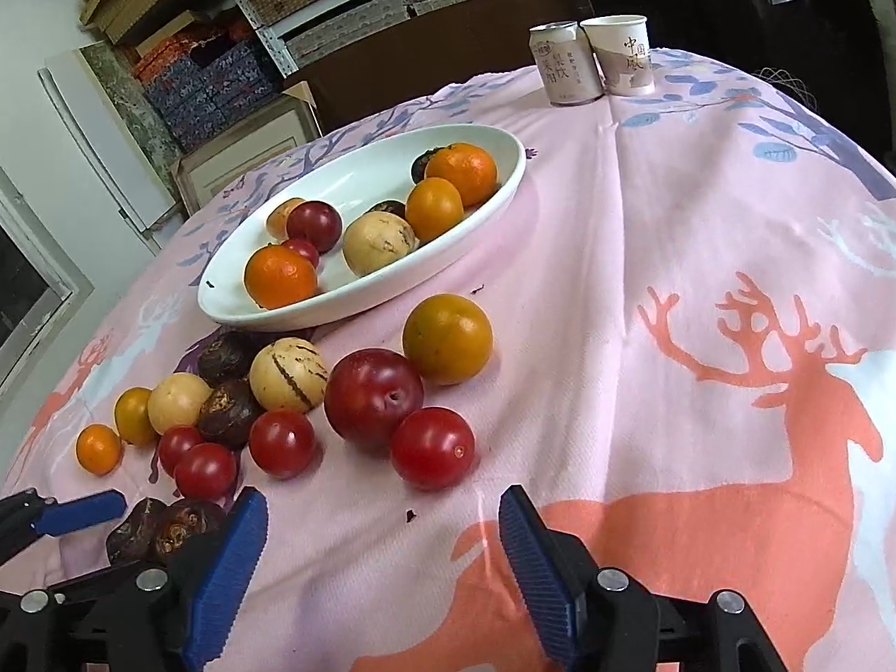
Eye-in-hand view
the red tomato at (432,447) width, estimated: 2.9 centimeters
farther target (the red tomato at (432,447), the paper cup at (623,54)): the paper cup
